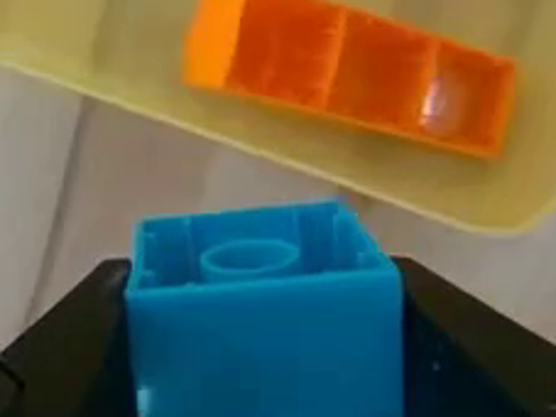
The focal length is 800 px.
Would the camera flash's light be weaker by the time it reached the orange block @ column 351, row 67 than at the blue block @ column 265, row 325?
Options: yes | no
yes
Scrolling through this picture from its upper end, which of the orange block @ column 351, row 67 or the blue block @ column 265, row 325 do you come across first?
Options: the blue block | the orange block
the orange block
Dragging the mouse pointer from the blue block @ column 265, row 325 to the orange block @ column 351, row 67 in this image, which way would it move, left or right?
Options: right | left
right
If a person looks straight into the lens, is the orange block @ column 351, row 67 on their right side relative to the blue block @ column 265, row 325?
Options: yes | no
no
